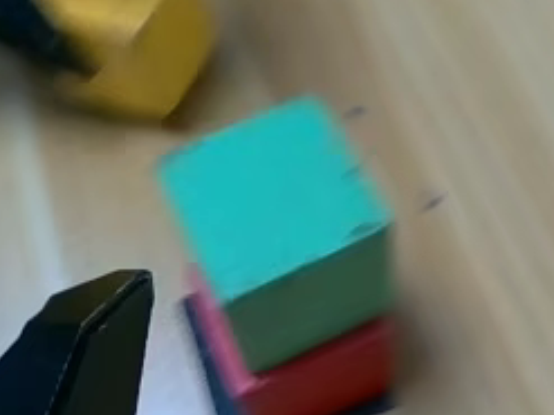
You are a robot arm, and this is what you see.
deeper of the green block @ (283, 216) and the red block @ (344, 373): the red block
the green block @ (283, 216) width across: 4.1 centimeters
